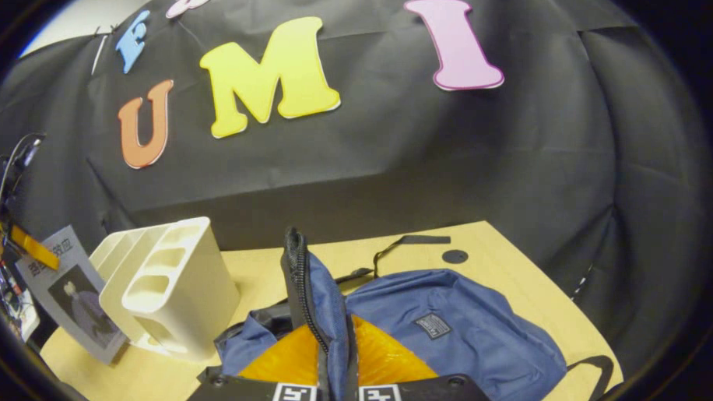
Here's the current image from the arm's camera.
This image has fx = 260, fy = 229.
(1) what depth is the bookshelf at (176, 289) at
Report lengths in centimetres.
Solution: approximately 24.2 cm
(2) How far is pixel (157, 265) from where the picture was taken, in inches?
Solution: approximately 12.6 in
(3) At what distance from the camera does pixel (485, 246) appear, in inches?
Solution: approximately 21.3 in
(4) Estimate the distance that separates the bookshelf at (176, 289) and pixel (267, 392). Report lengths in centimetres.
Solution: approximately 27.7 cm
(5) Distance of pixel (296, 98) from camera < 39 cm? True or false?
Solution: false
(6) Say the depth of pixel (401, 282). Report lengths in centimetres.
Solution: approximately 38.4 cm
